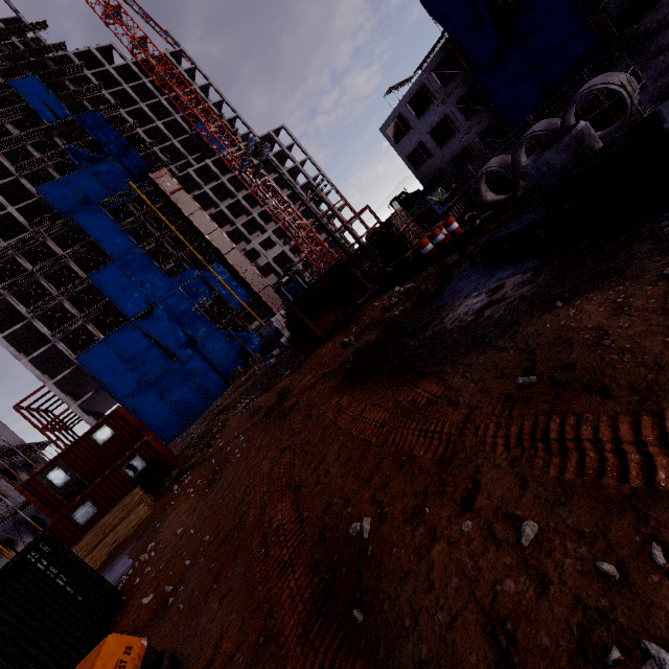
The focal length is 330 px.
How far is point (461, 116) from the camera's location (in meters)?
35.3

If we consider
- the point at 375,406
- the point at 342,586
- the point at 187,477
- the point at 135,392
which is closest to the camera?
the point at 342,586

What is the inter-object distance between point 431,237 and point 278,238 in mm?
55692

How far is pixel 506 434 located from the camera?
3.67 m

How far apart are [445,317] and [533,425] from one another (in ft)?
15.8

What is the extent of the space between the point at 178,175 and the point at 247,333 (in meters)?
30.0

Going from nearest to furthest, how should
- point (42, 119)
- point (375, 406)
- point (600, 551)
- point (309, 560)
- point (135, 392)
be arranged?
point (600, 551)
point (309, 560)
point (375, 406)
point (135, 392)
point (42, 119)

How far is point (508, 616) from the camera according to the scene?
221 centimetres

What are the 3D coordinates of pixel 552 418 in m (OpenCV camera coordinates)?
(2.16, 0.84, 3.32)

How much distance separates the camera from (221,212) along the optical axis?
60.3m

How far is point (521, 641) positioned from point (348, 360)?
9.46 meters

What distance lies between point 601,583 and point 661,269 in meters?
3.78

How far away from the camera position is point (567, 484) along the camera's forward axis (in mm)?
2742

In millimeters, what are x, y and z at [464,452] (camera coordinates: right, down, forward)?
(1521, 1375, 3910)

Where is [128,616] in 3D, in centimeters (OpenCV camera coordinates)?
(-433, 591, 702)

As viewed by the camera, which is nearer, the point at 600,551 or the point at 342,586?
the point at 600,551

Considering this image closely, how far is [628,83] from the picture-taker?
9.39 meters

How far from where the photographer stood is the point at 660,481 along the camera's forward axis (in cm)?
226

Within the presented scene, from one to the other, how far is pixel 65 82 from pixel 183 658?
3193 inches

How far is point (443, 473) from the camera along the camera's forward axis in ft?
12.9

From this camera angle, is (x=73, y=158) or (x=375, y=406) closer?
(x=375, y=406)

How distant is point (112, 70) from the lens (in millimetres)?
59562

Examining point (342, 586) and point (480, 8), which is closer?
point (342, 586)
